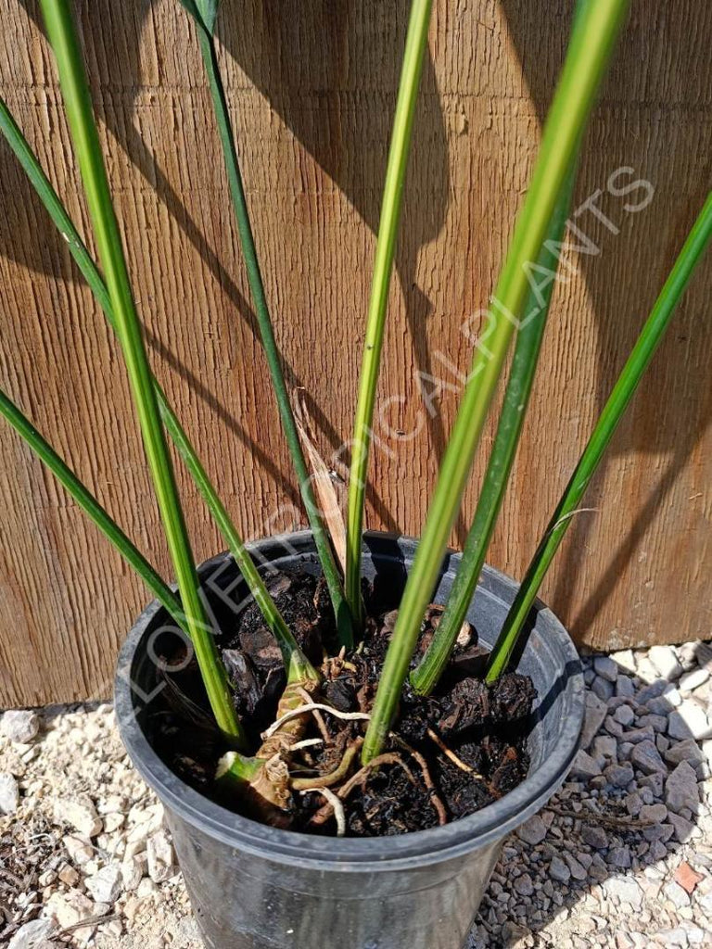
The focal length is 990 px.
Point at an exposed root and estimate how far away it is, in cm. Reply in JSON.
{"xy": [311, 709], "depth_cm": 45.1}
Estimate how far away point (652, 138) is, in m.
0.524
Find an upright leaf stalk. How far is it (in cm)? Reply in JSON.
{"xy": [270, 330], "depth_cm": 46.0}
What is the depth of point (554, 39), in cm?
49.3
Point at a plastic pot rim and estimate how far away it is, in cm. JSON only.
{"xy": [372, 845], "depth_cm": 37.6}
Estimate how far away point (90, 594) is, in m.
0.612
